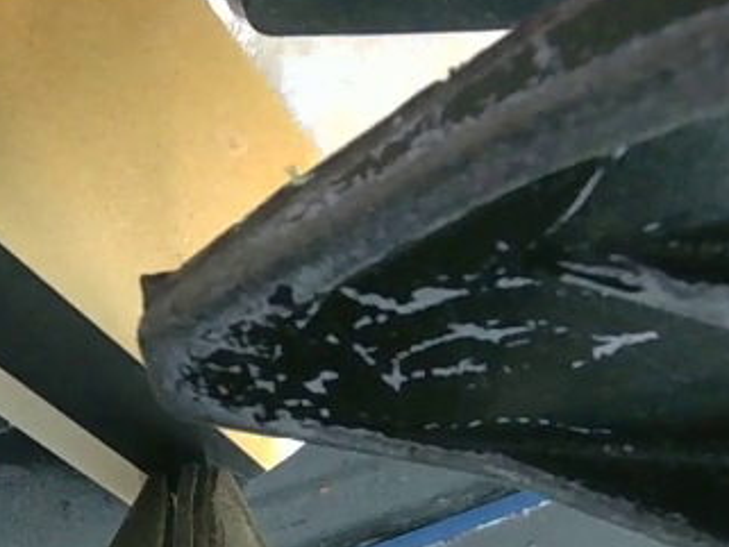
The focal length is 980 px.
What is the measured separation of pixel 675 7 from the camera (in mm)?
48

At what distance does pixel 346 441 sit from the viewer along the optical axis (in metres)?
0.078

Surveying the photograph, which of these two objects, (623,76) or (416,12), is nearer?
(623,76)

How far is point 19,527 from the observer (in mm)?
137

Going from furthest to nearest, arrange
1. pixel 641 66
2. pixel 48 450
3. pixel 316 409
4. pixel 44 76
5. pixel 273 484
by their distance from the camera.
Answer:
pixel 273 484, pixel 48 450, pixel 44 76, pixel 316 409, pixel 641 66

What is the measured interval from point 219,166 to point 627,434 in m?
0.067

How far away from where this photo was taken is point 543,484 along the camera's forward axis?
7.6cm

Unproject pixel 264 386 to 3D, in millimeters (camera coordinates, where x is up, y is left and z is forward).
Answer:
(-9, 8, 74)

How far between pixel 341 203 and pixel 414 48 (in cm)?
7.4

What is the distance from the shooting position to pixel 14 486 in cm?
13.3

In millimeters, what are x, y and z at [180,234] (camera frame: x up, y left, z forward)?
(5, 24, 126)

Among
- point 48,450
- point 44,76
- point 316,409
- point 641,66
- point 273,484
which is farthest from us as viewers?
point 273,484

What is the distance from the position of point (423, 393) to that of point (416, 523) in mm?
115

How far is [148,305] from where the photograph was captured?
7.5cm

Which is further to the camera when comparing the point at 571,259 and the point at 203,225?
the point at 203,225

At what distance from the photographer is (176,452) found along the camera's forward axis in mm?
143

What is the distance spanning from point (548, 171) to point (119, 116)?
0.072 meters

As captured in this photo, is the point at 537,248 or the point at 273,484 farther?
the point at 273,484

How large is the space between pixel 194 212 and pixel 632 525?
70mm

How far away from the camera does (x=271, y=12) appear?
0.376 ft

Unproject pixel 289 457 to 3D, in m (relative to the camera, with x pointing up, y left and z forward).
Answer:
(-0.030, 0.012, 0.157)

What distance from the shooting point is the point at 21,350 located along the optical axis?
0.122m
